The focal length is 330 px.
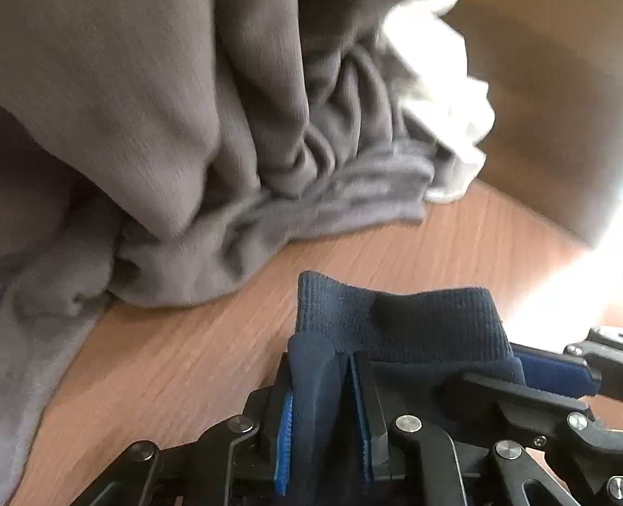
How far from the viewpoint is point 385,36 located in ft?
0.533

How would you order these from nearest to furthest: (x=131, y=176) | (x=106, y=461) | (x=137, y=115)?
(x=137, y=115) < (x=131, y=176) < (x=106, y=461)

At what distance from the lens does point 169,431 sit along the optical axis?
0.426 ft

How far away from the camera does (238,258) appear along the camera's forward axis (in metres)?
0.189

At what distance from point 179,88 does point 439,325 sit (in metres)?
0.113

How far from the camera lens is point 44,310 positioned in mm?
125

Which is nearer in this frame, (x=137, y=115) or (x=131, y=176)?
(x=137, y=115)

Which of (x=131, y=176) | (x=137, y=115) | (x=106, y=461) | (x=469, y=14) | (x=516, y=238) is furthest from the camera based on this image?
(x=516, y=238)

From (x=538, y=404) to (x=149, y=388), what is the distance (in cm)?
16.9

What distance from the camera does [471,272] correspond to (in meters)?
0.224

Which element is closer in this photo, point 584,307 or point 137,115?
point 137,115

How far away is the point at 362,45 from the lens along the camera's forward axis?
0.166 meters

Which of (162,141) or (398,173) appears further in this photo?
(398,173)

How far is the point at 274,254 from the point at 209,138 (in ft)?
0.347

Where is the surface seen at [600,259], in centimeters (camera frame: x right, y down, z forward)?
(33.2, 0.0, 27.0)

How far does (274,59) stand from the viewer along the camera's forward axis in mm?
95

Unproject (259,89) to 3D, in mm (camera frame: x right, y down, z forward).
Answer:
(-20, -62, 111)

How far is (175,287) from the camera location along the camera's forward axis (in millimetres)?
161

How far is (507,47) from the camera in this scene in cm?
20.9

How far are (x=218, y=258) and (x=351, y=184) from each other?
0.332 feet

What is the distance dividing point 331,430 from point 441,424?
4.1 cm

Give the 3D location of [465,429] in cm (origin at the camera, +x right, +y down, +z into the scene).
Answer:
(5.3, 6.0, 9.2)

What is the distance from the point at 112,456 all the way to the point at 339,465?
0.372 ft
